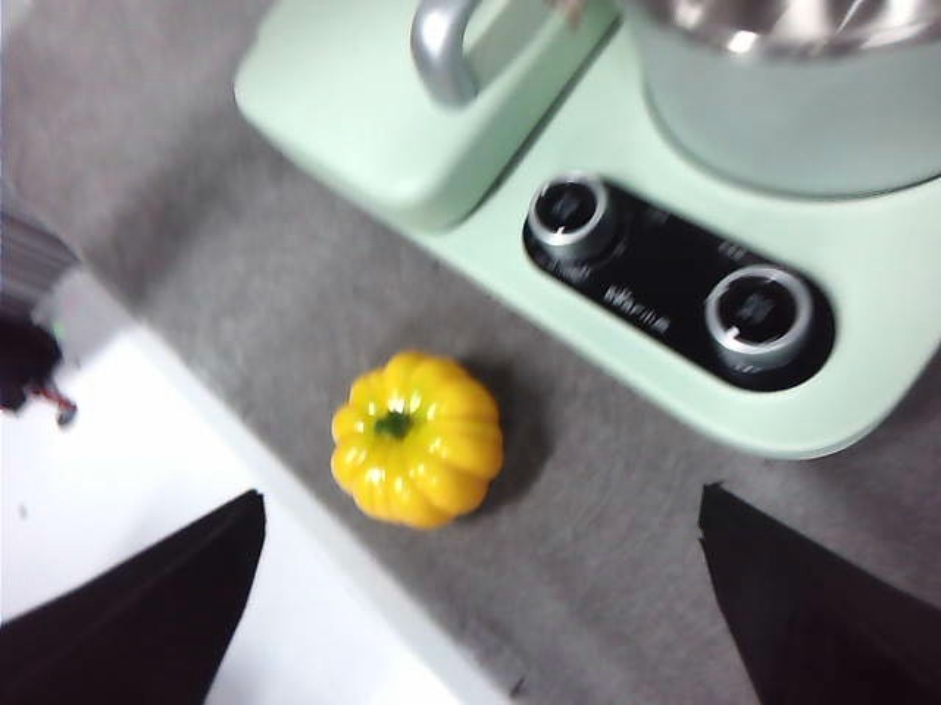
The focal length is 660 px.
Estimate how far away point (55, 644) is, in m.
0.074
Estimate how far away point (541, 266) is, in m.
0.285
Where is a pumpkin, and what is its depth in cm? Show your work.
Location: (415, 438)
Edges: (373, 517), (462, 367)
Span in pixels = sqrt((462 - 373)**2 + (517 - 367)**2) = 174 px
Real span ~ 7.8 cm
Depth = focal length * real span / span in pixels = 660 * 7.8 / 174 = 29.6 cm
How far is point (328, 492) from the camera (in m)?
0.360
